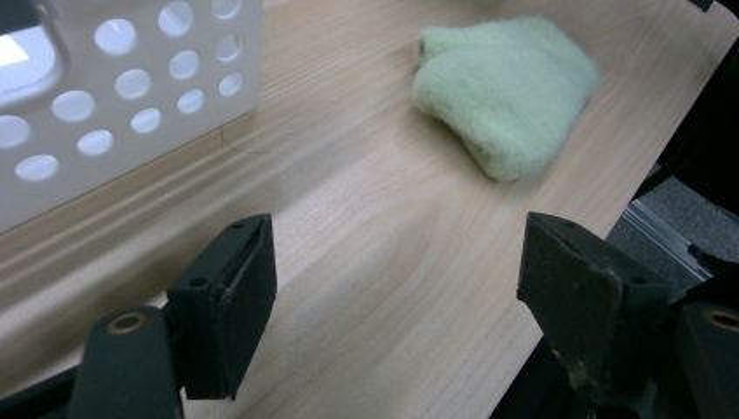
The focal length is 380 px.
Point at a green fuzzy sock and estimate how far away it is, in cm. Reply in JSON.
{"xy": [506, 81], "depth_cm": 16.2}
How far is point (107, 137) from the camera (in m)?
0.108
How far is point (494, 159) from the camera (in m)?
0.155
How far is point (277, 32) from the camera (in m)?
0.180
